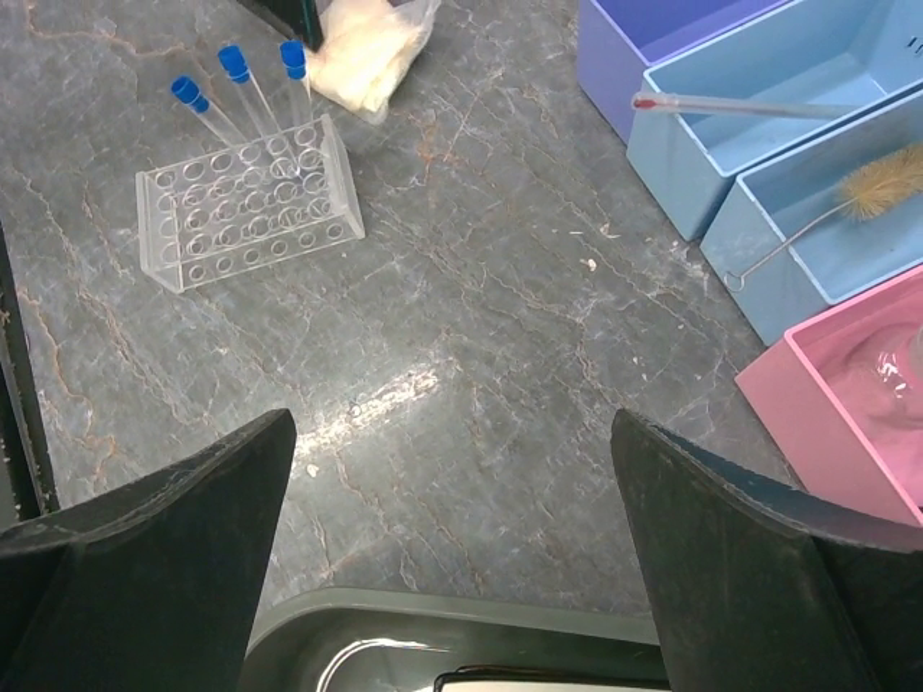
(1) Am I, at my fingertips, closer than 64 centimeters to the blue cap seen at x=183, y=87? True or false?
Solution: True
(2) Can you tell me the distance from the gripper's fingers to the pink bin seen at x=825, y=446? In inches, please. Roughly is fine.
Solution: Approx. 8 inches
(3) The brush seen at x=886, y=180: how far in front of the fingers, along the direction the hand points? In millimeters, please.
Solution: Approx. 163 millimeters
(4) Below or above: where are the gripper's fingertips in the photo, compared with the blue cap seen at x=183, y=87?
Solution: Below
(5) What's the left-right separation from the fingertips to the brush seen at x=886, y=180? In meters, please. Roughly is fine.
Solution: Right 0.22 meters
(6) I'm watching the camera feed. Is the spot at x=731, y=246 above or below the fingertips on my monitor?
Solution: Above
